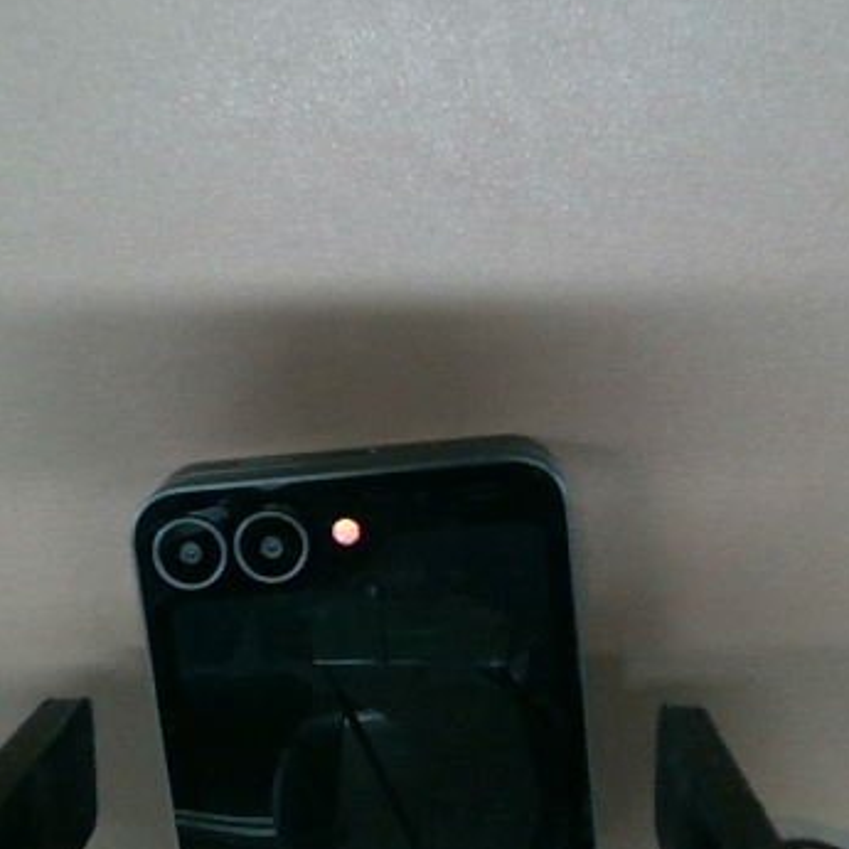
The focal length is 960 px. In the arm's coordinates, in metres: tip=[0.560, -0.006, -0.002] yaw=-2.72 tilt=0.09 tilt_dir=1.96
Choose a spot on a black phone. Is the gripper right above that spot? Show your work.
Black phone: at (362, 611)
Spot straight below the gripper: (378, 725)
Gap right in the picture ≈ -0.001 m
Gap up in the picture ≈ 0.027 m
Picture right, in the arm's axes = (cos(yaw), sin(yaw)) = (cos(-2.72), sin(-2.72)) = (-0.912, -0.409)
Picture up, in the arm's axes = (-sin(yaw), cos(yaw)) = (0.409, -0.912)
Move = gap right * picture right + gap up * picture up = -0.001 * (-0.912, -0.409) + 0.027 * (0.409, -0.912) = (0.012, -0.024) m
Target = tip + move = (0.560, -0.006) + (0.012, -0.024) = (0.572, -0.030) m
Distance to move = sqrt(0.012^2 + (-0.024)^2) = 0.027 m
Lined up (within 0.02 m)? 0.027 >= 0.02, so no
